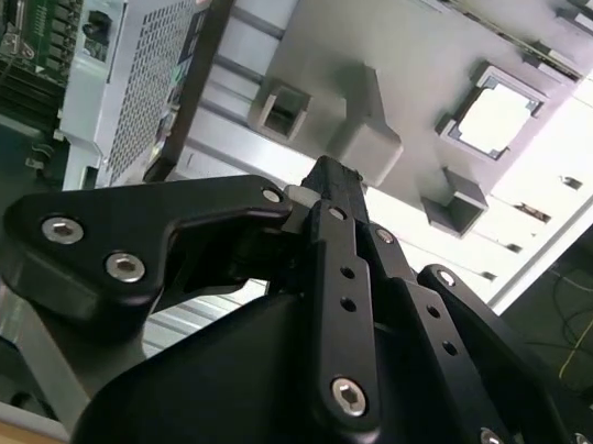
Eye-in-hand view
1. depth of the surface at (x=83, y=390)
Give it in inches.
2.5 inches.
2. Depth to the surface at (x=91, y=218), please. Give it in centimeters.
7.8 centimeters.
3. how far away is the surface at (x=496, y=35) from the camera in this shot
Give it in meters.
0.310 meters.
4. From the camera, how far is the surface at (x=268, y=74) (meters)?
0.342 meters.
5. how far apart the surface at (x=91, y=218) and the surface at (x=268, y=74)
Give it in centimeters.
29.0 centimeters.
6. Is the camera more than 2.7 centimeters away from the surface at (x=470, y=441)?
Yes.
